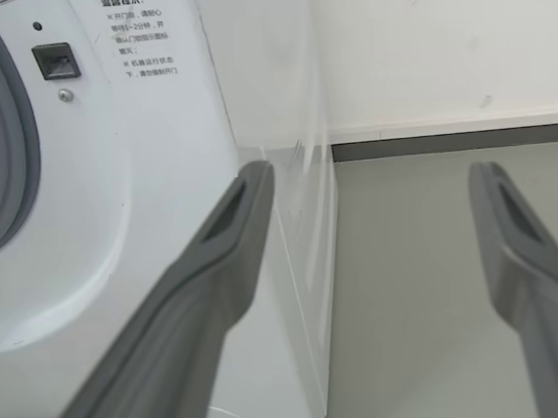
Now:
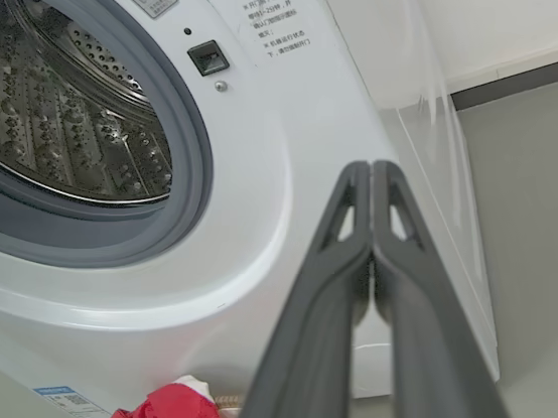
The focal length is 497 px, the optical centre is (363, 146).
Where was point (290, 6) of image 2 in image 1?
[162, 28]
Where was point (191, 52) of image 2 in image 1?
[37, 51]
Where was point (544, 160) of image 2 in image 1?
[409, 227]
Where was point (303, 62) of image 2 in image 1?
[166, 90]
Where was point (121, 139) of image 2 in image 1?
out of view
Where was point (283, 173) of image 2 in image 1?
[121, 204]
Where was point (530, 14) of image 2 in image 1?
[420, 85]
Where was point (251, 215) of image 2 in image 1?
[76, 242]
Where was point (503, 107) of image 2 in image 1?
[380, 167]
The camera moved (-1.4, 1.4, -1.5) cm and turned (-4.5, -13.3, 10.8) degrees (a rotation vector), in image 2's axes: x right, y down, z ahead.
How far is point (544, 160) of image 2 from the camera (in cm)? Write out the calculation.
In image 1: (409, 227)
Lens distortion: small
Corrected for the turn = (409, 227) rotated by (4.5, 13.3, -10.8) degrees = (540, 169)
Parallax in y = 169 − 160 = 9 px, too small to triangulate
Depth by eye ≈ 82.4 cm
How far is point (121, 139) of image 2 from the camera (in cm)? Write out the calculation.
In image 1: out of view, so can't triangulate
Depth by eye ≈ 77.5 cm
